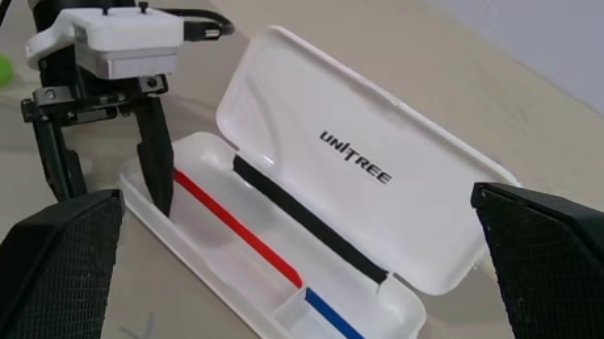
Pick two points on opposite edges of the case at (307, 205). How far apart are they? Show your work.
Actual size ≈ 15.3 cm
Endpoints: (229, 305), (394, 97)
Size in pixels = √((394 - 229)² + (305 - 97)²) = 265 px
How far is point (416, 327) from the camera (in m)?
0.292
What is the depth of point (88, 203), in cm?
9.0
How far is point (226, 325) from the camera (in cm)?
28.3
